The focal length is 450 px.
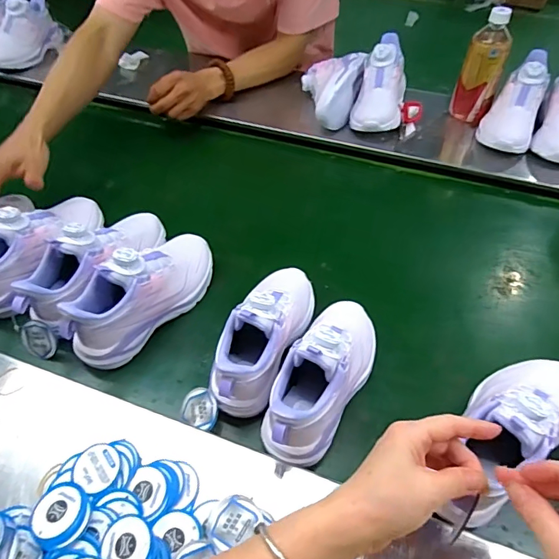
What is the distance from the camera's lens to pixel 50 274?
1.868 feet

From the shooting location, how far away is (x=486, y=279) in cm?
66.2

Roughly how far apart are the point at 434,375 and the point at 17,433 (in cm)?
46.5

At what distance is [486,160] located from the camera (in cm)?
77.8

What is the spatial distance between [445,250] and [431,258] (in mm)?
32

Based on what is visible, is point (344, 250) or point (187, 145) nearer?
point (344, 250)

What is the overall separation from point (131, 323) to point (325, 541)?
33.0 cm

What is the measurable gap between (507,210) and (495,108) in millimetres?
187

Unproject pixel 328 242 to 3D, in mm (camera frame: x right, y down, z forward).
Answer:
(76, -58, 698)

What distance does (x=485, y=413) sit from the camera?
1.381ft

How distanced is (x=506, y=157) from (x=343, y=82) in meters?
0.302

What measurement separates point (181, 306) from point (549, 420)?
0.427 metres

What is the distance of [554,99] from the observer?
0.769 metres

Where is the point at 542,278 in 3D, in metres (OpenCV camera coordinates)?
(0.382, -0.002, 0.656)

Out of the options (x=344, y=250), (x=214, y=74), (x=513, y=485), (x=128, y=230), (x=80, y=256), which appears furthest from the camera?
(x=214, y=74)

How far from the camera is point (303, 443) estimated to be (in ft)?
1.486

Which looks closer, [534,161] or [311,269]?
[311,269]

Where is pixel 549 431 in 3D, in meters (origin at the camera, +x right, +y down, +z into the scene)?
(0.241, 0.136, 0.403)

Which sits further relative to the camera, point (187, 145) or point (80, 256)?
point (187, 145)

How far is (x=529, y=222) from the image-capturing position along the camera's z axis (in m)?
0.726

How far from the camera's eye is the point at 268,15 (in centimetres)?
89.0

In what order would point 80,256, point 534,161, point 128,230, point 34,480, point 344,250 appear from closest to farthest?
point 34,480, point 80,256, point 128,230, point 344,250, point 534,161

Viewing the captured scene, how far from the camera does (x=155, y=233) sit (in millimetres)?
650
